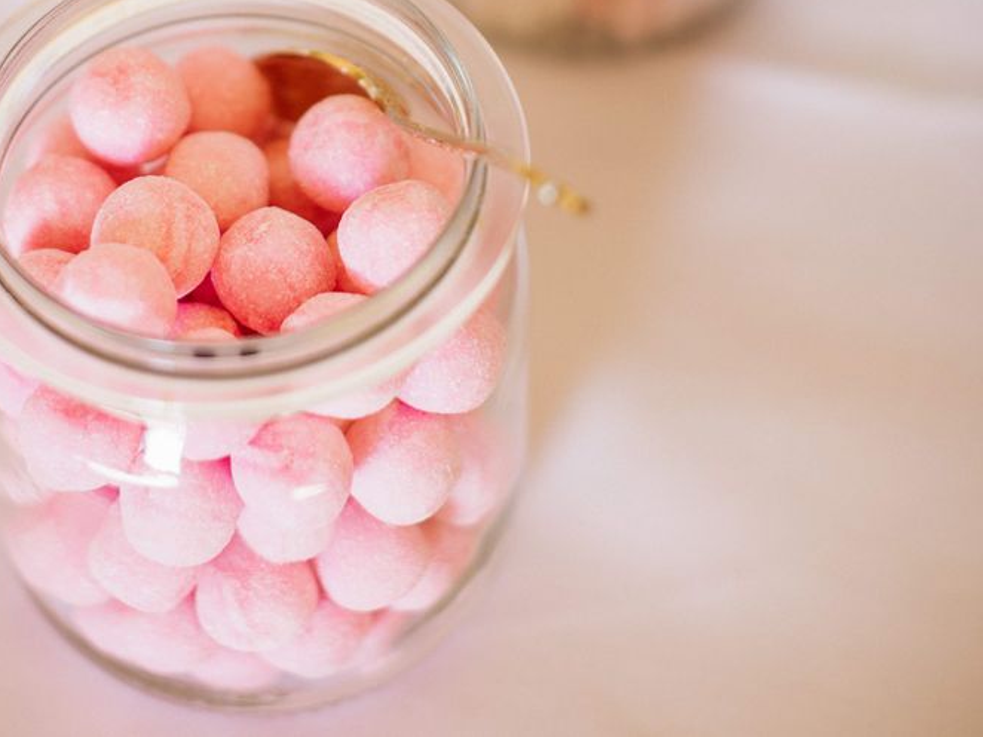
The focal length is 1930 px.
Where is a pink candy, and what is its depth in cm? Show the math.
Location: (162, 226)
Endpoints: (110, 195), (214, 257)
Span in pixels = √((214 − 110)² + (257 − 195)²) = 121 px
True span ≈ 2.0 cm
Depth = focal length × true span / span in pixels = 1930 × 2.0 / 121 = 31.9 cm
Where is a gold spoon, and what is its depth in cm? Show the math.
Location: (351, 78)
Endpoints: (259, 57), (588, 202)
Span in pixels = √((588 − 259)² + (202 − 57)²) = 360 px
True span ≈ 6.9 cm
Depth = focal length × true span / span in pixels = 1930 × 6.9 / 360 = 37.0 cm
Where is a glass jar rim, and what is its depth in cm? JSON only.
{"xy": [224, 361], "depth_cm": 29.6}
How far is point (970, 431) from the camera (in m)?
0.39
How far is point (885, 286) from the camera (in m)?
0.41
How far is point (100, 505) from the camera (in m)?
0.33
